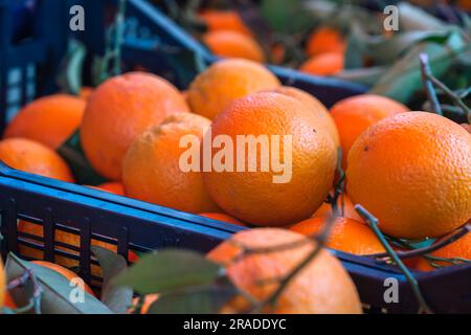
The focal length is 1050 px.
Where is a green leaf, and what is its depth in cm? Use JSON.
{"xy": [170, 271], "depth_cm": 49.7}
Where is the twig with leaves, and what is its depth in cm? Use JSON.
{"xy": [395, 258], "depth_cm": 59.1}
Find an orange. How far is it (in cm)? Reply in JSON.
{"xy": [274, 265], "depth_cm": 52.4}
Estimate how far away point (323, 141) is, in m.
0.679
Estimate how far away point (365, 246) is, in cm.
65.1
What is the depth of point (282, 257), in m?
0.527
